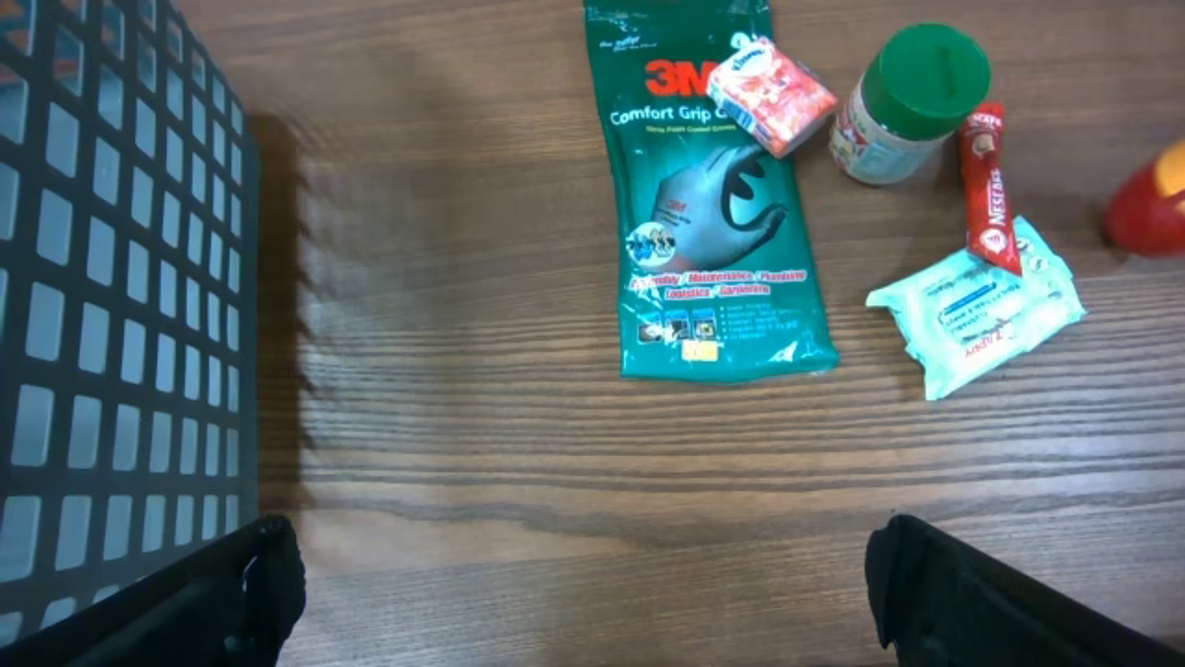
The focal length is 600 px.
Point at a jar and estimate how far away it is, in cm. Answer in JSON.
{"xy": [923, 84], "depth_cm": 34.6}
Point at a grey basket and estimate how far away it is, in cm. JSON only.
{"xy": [130, 163], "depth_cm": 26.4}
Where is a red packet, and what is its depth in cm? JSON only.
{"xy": [989, 212], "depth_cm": 37.8}
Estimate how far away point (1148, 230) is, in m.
0.37
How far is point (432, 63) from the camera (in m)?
0.45
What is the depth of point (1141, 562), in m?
0.36
